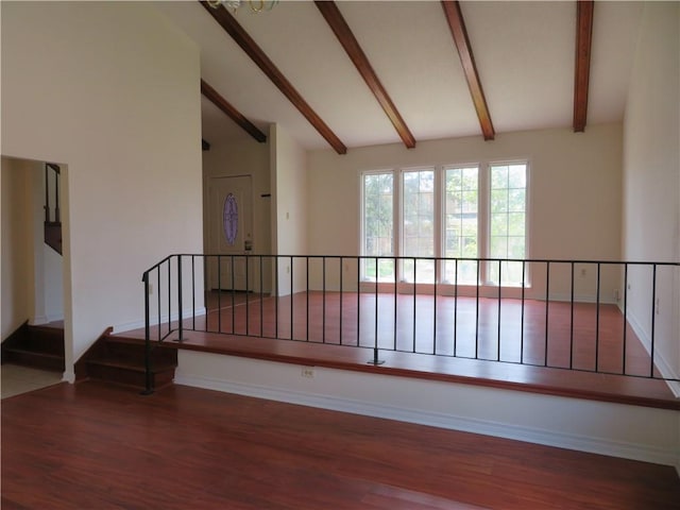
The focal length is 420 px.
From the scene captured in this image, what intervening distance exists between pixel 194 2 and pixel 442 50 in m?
2.60

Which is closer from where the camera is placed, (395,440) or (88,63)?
(395,440)

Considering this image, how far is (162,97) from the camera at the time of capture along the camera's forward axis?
438 cm

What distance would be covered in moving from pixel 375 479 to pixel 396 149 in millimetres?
5499

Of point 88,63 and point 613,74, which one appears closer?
point 88,63

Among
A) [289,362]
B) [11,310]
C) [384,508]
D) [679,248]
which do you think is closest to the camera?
[384,508]

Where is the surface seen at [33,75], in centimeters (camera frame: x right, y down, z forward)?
(-237, -138, 324)

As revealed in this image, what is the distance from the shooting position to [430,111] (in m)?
5.70

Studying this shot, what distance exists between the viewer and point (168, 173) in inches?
176

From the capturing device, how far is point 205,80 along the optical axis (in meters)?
5.35

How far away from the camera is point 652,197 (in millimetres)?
3396

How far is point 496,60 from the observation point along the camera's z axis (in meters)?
4.58

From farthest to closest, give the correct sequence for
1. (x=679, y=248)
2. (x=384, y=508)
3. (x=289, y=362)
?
(x=289, y=362), (x=679, y=248), (x=384, y=508)

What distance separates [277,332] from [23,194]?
2987mm

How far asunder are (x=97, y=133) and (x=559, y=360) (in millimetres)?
4250

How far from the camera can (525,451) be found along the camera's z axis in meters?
2.41

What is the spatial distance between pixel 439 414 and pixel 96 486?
1977mm

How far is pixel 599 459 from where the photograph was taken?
2.32 m

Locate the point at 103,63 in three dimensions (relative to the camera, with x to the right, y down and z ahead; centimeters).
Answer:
(-214, -174, 379)

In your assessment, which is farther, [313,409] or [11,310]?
[11,310]

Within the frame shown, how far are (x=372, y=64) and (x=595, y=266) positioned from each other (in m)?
4.10

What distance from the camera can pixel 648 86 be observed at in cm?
357

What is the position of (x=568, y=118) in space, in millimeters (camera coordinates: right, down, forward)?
(3055, -1821, 5586)
